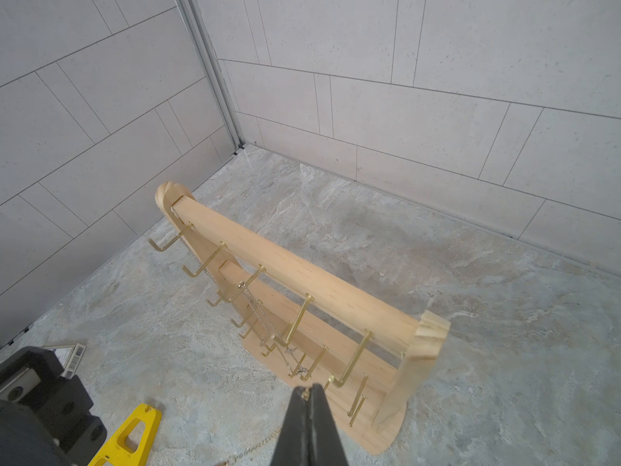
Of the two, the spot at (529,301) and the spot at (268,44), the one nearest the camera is the spot at (529,301).
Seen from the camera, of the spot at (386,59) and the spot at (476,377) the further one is the spot at (386,59).
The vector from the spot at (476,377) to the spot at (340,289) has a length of 32.0 cm.
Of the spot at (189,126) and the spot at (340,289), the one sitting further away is the spot at (189,126).
